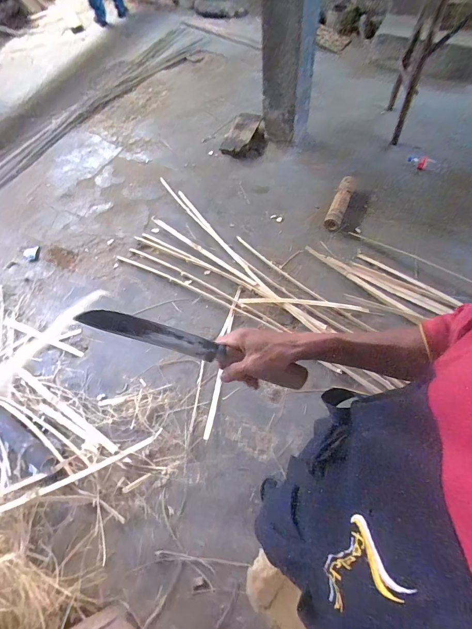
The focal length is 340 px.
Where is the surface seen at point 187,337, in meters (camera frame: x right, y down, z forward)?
(-0.064, 0.030, 0.441)

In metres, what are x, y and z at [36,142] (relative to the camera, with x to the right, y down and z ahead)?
(-1.268, -1.097, 2.150)

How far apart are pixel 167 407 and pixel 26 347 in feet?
2.24

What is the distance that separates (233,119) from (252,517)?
205.4cm

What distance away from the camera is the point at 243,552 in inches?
42.07

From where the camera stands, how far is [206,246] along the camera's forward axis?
1.67m

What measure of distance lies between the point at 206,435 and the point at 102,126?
6.685ft

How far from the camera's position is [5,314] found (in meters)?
1.53

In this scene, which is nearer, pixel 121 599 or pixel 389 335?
pixel 389 335

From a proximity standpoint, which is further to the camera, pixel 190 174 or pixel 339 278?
pixel 190 174

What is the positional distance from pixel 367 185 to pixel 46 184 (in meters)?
1.80

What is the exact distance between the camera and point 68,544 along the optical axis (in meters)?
1.09

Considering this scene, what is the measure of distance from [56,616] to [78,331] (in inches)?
37.76

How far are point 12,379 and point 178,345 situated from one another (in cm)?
123.0

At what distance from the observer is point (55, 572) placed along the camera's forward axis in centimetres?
103.3

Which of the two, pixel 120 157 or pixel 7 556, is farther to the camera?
pixel 120 157

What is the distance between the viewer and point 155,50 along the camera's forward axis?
7.529ft

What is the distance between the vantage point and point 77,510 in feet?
3.80

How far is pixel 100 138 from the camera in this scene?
84.11 inches

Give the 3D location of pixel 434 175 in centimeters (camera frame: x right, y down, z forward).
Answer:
(97.8, -68.7, 166.7)

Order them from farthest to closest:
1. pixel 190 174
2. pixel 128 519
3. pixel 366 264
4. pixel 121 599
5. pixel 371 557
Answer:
pixel 190 174 → pixel 366 264 → pixel 128 519 → pixel 121 599 → pixel 371 557

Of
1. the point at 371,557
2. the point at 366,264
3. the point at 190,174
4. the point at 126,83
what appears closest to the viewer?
the point at 371,557

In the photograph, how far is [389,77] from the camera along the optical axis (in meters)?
2.00
